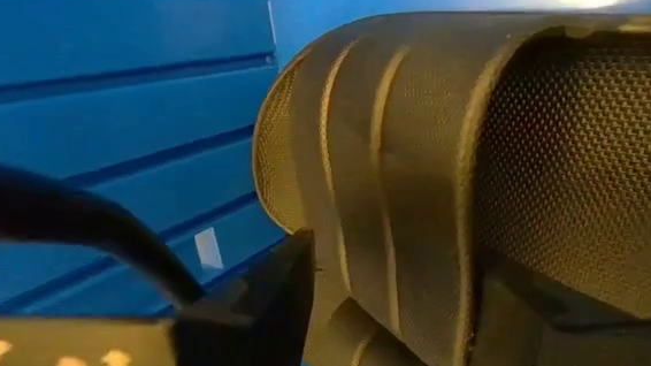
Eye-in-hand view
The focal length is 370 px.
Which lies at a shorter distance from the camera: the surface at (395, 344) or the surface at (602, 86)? The surface at (602, 86), it seems.
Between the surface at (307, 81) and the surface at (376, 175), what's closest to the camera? The surface at (376, 175) is closer.
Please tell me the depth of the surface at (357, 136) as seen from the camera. It's roughly 9.2 cm from the lens.
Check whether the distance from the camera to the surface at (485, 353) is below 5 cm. no
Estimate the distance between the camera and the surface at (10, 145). Maybe 11.5 cm.
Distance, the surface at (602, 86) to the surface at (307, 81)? Best guess: 7.4 cm.
